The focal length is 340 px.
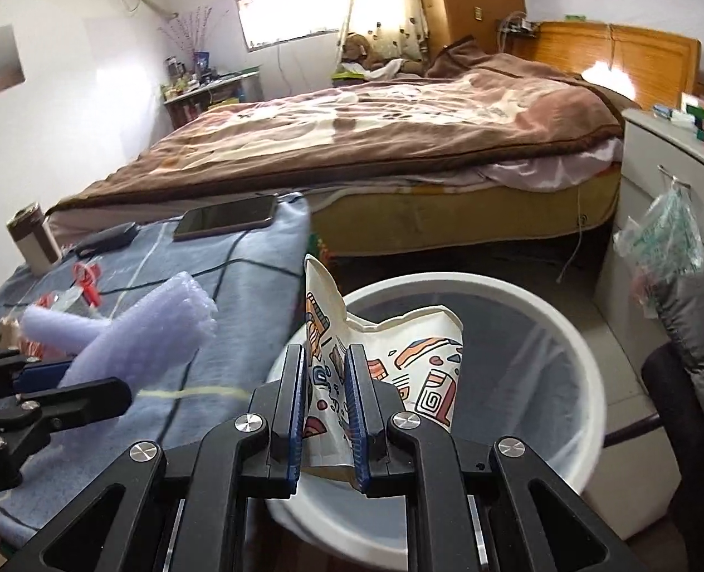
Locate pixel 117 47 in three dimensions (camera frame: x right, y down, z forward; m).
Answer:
(-1.594, -1.673, 1.534)

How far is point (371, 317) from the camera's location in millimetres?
311

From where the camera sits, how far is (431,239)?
81.1cm

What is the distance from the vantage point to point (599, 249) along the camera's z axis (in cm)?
82.8

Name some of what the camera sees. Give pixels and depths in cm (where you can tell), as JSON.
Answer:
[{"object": "nightstand", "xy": [684, 191]}, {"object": "bin", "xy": [590, 391], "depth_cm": 18.6}, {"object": "sleeve", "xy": [144, 342], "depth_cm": 12.2}, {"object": "dark chair", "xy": [679, 394]}, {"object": "bed", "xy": [384, 136], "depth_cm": 89.4}, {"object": "crushed patterned paper cup", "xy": [416, 363], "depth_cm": 14.6}]

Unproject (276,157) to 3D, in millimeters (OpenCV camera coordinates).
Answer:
(-203, -352, 882)

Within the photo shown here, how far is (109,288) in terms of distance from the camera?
0.384 m

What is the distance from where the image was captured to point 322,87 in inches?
99.04

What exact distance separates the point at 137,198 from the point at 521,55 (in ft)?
6.898

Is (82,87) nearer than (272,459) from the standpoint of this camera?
No

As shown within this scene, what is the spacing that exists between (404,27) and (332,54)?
63.4 centimetres

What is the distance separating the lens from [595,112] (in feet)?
2.186

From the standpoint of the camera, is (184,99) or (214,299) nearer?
(214,299)

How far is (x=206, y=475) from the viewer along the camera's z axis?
2.33 inches

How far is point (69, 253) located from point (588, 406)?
80.2 cm

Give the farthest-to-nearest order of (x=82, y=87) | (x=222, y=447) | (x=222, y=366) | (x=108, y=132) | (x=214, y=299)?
(x=108, y=132) > (x=82, y=87) > (x=214, y=299) > (x=222, y=366) > (x=222, y=447)

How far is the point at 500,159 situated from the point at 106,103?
7.419ft

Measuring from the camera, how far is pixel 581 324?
0.822 m
